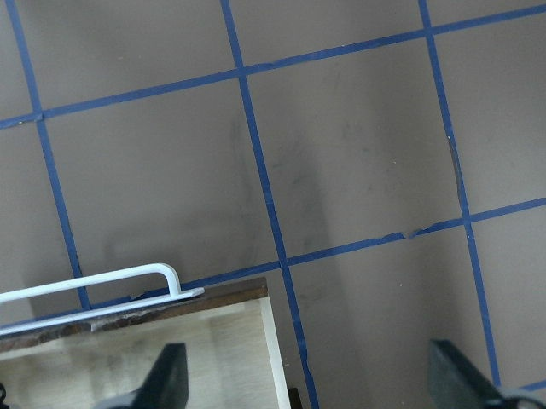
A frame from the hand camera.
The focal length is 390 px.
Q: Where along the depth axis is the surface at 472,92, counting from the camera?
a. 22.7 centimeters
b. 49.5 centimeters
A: b.
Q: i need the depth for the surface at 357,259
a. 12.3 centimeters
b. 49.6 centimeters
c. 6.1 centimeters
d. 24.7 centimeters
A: b.
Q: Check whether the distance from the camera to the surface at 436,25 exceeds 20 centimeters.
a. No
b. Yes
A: b.
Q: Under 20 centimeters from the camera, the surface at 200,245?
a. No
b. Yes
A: a.
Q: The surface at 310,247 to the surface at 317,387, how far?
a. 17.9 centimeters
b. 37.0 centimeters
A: a.
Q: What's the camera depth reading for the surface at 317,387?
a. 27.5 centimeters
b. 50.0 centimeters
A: b.
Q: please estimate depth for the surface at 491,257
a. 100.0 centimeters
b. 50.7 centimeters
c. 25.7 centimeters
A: b.
